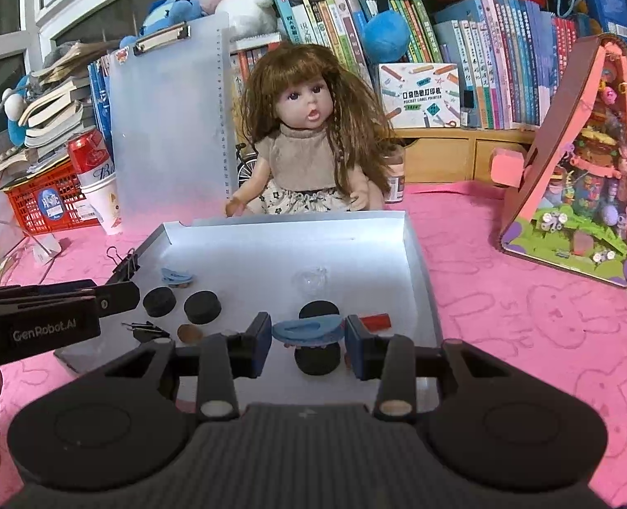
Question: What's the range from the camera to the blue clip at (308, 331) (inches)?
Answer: 5.9 inches

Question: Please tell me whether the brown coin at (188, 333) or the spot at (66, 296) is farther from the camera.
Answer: The brown coin at (188, 333)

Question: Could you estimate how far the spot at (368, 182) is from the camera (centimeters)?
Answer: 36.2 centimeters

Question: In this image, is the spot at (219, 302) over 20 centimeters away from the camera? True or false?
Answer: True

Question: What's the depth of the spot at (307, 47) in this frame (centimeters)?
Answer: 29.1 centimeters

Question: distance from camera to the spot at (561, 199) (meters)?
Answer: 0.234 meters

